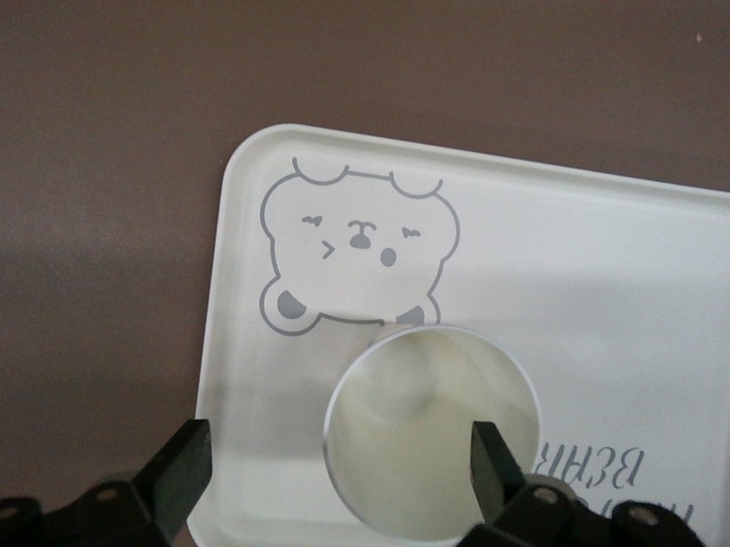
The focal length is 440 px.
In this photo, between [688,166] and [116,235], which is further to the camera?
[688,166]

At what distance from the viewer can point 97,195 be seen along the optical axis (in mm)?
219

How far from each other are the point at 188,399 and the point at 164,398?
0.012m

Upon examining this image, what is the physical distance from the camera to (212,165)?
0.224 meters

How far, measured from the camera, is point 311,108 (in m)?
0.229

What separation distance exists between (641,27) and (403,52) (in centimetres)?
13.8

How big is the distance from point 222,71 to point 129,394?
0.171 m

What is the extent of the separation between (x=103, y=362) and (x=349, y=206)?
14.7 centimetres

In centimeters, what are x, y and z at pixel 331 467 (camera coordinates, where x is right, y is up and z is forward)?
(-1.2, -6.2, 14.4)

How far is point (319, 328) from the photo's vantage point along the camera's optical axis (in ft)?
0.749

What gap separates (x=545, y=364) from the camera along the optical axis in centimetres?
24.2

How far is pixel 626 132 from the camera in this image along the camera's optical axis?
247mm

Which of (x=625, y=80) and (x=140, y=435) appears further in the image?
(x=625, y=80)

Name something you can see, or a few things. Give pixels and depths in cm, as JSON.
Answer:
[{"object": "white cup", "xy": [428, 427], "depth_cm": 21.8}, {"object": "tray", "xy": [593, 274], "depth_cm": 24.4}]

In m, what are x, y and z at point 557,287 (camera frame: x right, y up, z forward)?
(0.103, -0.005, 0.242)

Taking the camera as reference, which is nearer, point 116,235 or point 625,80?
point 116,235

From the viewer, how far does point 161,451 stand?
127mm

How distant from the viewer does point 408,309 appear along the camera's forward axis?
9.17 inches
